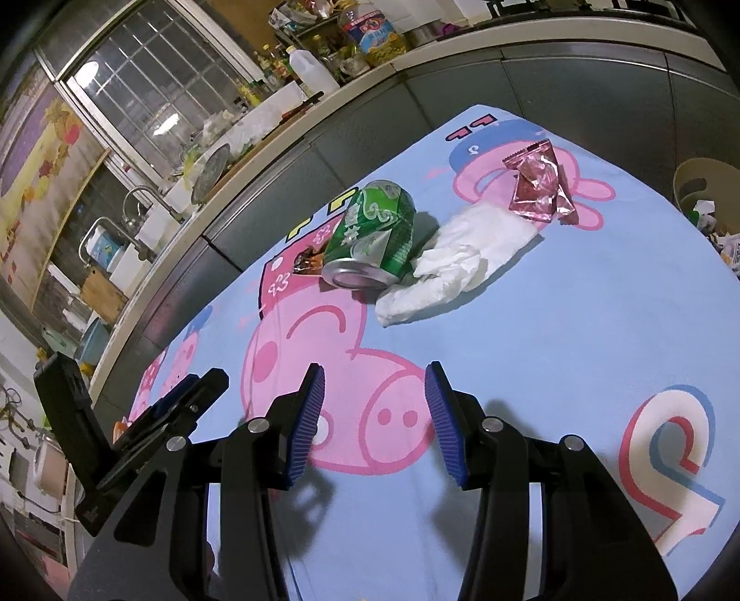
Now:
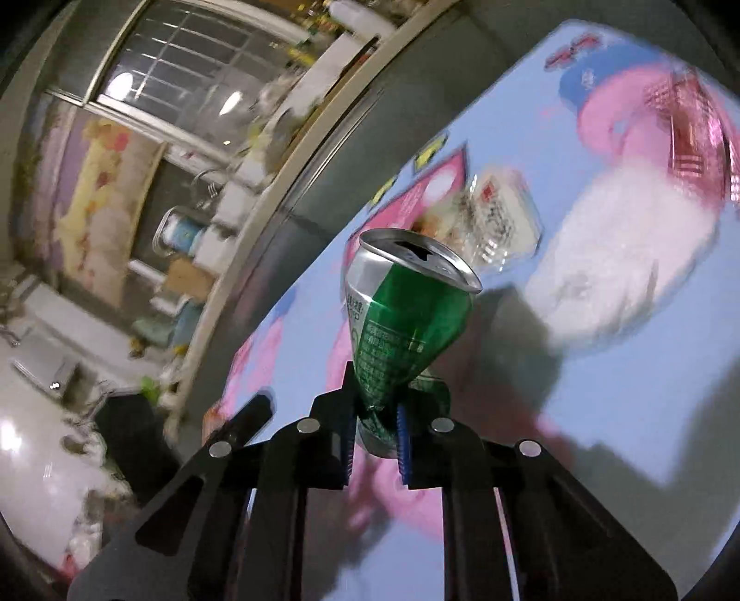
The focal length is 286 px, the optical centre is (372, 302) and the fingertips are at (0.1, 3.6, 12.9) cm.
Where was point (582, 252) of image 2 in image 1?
[439, 253]
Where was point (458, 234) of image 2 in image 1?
[356, 253]
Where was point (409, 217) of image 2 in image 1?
[318, 246]
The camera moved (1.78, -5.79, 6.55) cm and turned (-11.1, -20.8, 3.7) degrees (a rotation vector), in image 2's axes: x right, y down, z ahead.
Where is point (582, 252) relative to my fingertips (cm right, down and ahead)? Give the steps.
Match in image 1: (439, 253)
Lens distortion: too large to triangulate
Depth by eye ~ 11.8 cm
Right of the camera ~ 11.0 cm
Down from the camera ~ -2.7 cm
Offset = (right, down, depth) - fingertips = (11.0, -2.7, 11.8) - (0.1, 3.6, 12.9) = (10.9, -6.3, -1.1) cm
Between the fingers? no
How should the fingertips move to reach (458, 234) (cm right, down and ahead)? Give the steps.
Match in image 1: (356, 253)
Lens distortion: small
With the camera's turn undone = (356, 253) rotated by (11.1, 20.8, -3.7) degrees = (460, 187)
Shift in y = 187 - 234 = -47 px
Pixels from centre = 187 - 302 = -115 px
Depth = (focal length * move down - pixels from centre * move ahead) / shift = (286 * (-5.79) - (-115) * 6.55) / (-47) = (-1655.94 - (-753.25)) / (-47) = -902.69 / (-47) = 19.2 cm
Right of the camera ~ 6.1 cm
Down from the camera ~ -4.9 cm
Offset = (right, down, depth) - fingertips = (6.1, -4.9, 19.2) - (0.1, 3.6, 12.9) = (6.0, -8.5, 6.3) cm
Between the fingers? no
